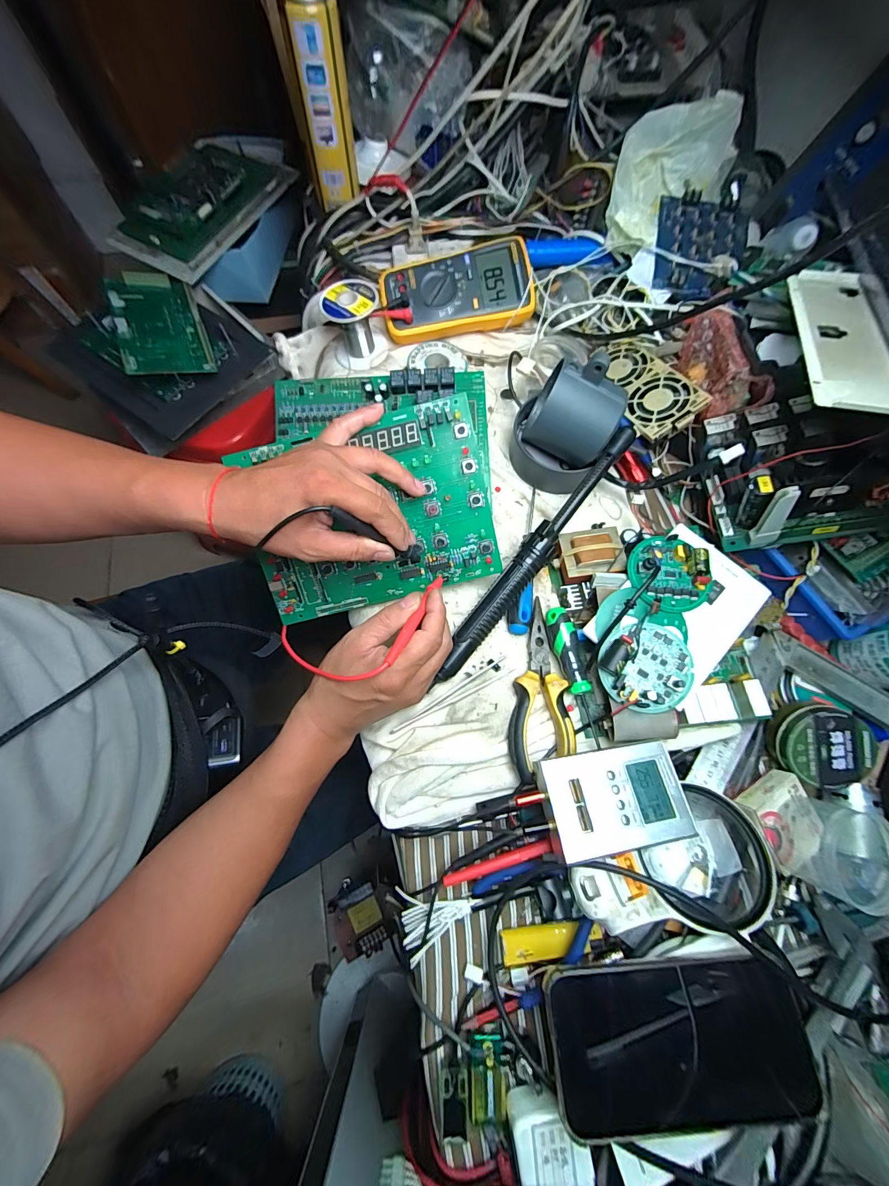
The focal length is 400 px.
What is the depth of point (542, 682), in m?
0.341
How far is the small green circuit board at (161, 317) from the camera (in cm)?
61.9
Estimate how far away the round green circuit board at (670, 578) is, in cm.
35.1
